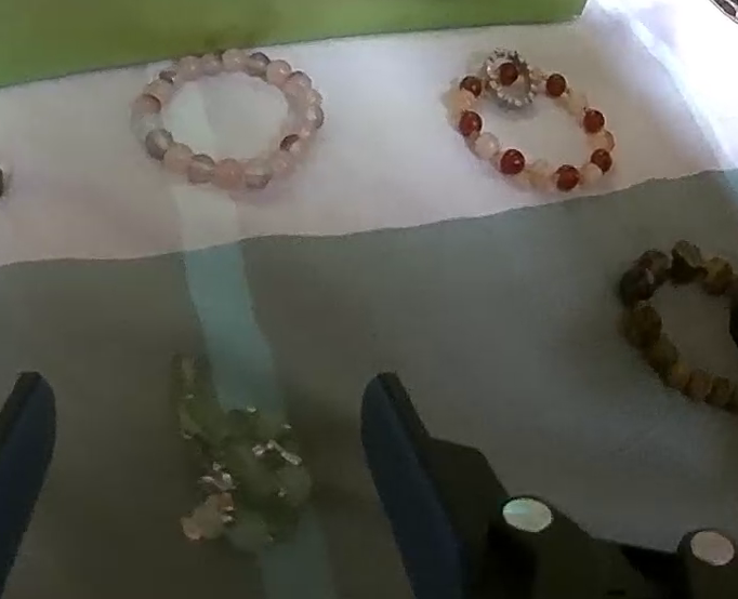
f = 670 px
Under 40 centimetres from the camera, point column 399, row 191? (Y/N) Y
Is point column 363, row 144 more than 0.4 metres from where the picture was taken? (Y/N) N
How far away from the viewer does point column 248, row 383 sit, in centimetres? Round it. Approximately 15 centimetres
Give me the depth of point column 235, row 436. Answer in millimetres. Approximately 144 millimetres
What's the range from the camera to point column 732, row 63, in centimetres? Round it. Approximately 28 centimetres
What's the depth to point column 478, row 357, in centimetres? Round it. Approximately 17 centimetres
